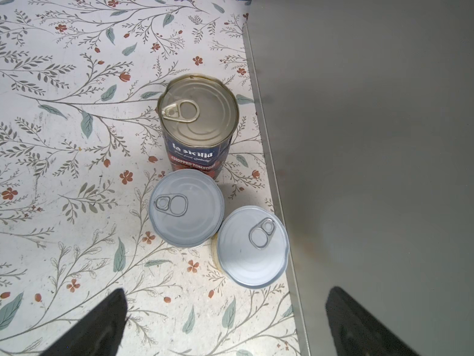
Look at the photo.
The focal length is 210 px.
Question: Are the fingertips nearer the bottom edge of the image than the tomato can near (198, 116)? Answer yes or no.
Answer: yes

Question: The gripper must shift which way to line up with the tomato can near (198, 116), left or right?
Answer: left

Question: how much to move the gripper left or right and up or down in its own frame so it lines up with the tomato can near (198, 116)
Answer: left 0.023m, then up 0.054m

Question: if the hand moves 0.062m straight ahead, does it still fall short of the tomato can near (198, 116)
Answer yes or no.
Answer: yes

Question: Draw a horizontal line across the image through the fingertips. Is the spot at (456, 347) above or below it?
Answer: below

